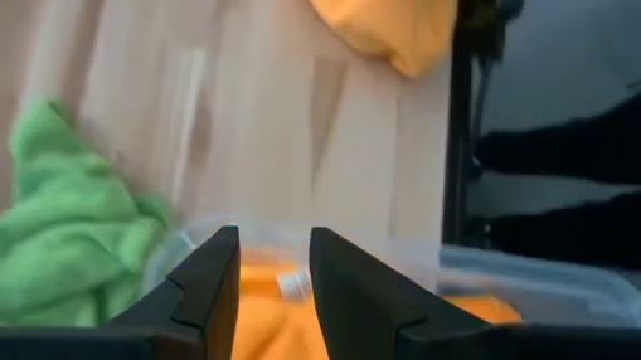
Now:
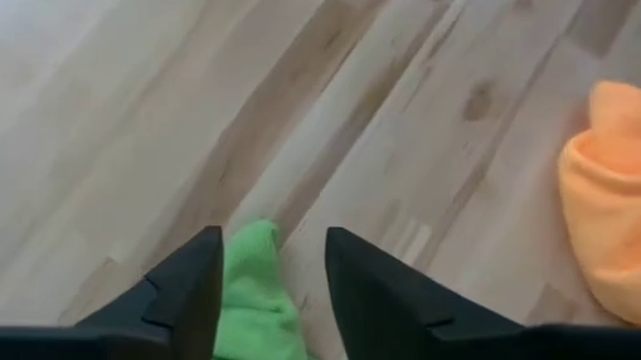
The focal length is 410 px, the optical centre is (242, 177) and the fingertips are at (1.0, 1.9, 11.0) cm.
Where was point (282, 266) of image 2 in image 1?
[85, 135]
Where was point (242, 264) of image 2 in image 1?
[35, 139]
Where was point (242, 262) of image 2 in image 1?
[33, 139]
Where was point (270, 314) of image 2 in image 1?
[75, 171]
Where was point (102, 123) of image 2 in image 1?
out of view
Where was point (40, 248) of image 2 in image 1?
out of view
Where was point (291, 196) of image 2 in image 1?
[65, 72]
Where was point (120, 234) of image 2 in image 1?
out of view
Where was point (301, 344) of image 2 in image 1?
[118, 183]
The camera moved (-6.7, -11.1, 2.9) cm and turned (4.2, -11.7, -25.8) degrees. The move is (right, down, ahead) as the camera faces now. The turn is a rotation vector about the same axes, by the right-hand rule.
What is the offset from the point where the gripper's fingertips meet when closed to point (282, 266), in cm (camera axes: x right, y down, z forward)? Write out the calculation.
Match in image 1: (85, 135)
Lens distortion: small
With the camera's turn undone = (85, 135) rotated by (-4.2, 11.7, 25.8) degrees = (199, 123)
Disparity in y = 123 - 266 = -143 px
Pixels from centre = 123 - 177 = -54 px
Depth = (focal length * move down - pixels from centre * move ahead) / disparity = (410 * (-11.1) - (-54) * 2.9) / (-143) = (-4551 - (-156.6)) / (-143) = -4394.4 / (-143) = 30.7 cm
Right of the camera = (x - centre x) * depth / focal length = (282 - 242) * 30.7 / 410 = 3.0 cm
Down from the camera = (y - centre y) * depth / focal length = (266 - 177) * 30.7 / 410 = 6.7 cm
From the fingertips = (right, down, depth) - fingertips = (3.0, 6.7, 30.7) - (1.0, 1.9, 11.0) = (2.0, 4.8, 19.7) cm
Between the fingers? no
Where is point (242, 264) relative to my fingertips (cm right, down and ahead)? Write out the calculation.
Match in image 1: (35, 139)
Lens distortion: small
With the camera's turn undone = (35, 139) rotated by (-4.2, 11.7, 25.8) degrees = (157, 108)
Disparity in y = 108 - 264 = -156 px
Pixels from centre = 108 - 177 = -69 px
Depth = (focal length * move down - pixels from centre * move ahead) / disparity = (410 * (-11.1) - (-69) * 2.9) / (-156) = (-4551 - (-200.1)) / (-156) = -4350.9 / (-156) = 27.9 cm
Right of the camera = (x - centre x) * depth / focal length = (242 - 242) * 27.9 / 410 = 0.0 cm
Down from the camera = (y - centre y) * depth / focal length = (264 - 177) * 27.9 / 410 = 5.9 cm
From the fingertips = (right, down, depth) - fingertips = (0.0, 5.9, 27.9) - (1.0, 1.9, 11.0) = (-1.0, 4.0, 16.9) cm
Between the fingers? no
